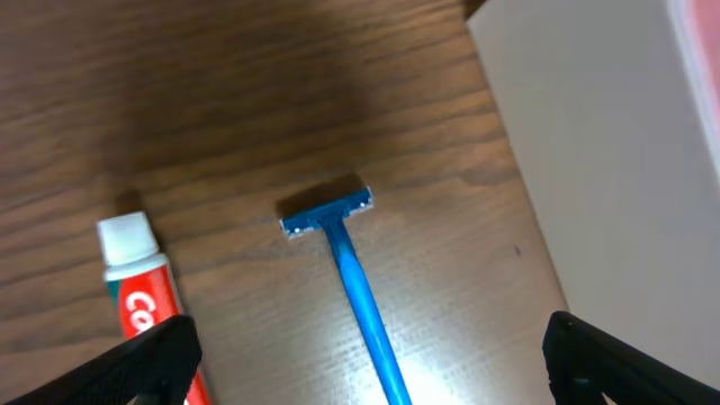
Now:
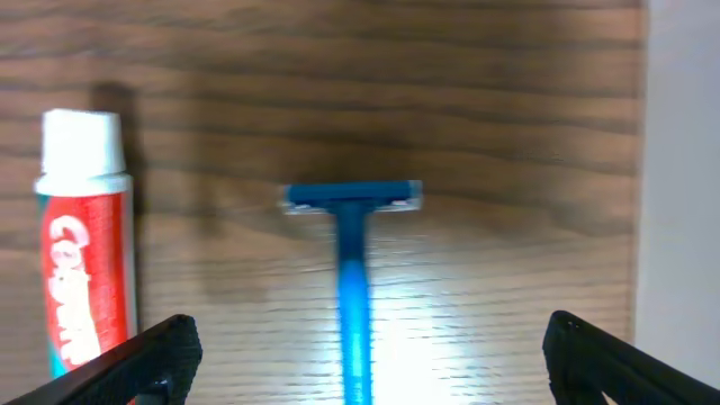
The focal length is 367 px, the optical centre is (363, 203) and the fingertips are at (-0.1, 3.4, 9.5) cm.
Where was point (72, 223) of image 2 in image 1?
[140, 295]
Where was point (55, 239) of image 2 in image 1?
[132, 311]
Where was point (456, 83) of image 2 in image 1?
[372, 114]
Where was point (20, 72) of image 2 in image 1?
[56, 204]
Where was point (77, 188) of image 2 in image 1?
[136, 269]
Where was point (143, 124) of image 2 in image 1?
[154, 214]
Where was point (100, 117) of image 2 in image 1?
[137, 215]
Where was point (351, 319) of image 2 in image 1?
[359, 298]
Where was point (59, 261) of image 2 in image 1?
[138, 326]
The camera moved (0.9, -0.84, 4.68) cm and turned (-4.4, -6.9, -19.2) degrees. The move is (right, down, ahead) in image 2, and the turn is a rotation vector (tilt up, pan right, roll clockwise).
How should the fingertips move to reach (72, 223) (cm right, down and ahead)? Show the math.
Same point in image 1: (140, 295)
Lens distortion: small
Corrected for the turn = (140, 295) rotated by (4.4, 6.9, 19.2) degrees = (186, 196)
Disparity in x = 186 − 72 = 114 px
Pixels from centre = 186 − 363 = -177 px
Depth = (focal length × move right − pixels from centre × move ahead) ÷ disparity = (367 × 0.9 − (-177) × 4.68) ÷ 114 = (330.3 − (-828.36)) ÷ 114 = 1158.66 ÷ 114 = 10.2 cm
Right of the camera = (x − centre x) × depth ÷ focal length = (72 − 363) × 10.2 ÷ 367 = -8.1 cm
Down from the camera = (y − centre y) × depth ÷ focal length = (223 − 203) × 10.2 ÷ 367 = 0.6 cm
Offset = (right, down, depth) − fingertips = (-8.1, 0.6, 10.2) − (-0.1, 3.4, 9.5) = (-8.0, -2.8, 0.7) cm
Between the fingers? no
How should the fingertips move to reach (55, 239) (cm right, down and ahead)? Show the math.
Same point in image 1: (132, 311)
Lens distortion: small
Corrected for the turn = (132, 311) rotated by (4.4, 6.9, 19.2) degrees = (175, 207)
Disparity in x = 175 − 55 = 120 px
Pixels from centre = 175 − 363 = -188 px
Depth = (focal length × move right − pixels from centre × move ahead) ÷ disparity = (367 × 0.9 − (-188) × 4.68) ÷ 120 = (330.3 − (-879.84)) ÷ 120 = 1210.14 ÷ 120 = 10.1 cm
Right of the camera = (x − centre x) × depth ÷ focal length = (55 − 363) × 10.1 ÷ 367 = -8.5 cm
Down from the camera = (y − centre y) × depth ÷ focal length = (239 − 203) × 10.1 ÷ 367 = 1.0 cm
Offset = (right, down, depth) − fingertips = (-8.5, 1.0, 10.1) − (-0.1, 3.4, 9.5) = (-8.4, -2.4, 0.6) cm
Between the fingers? no
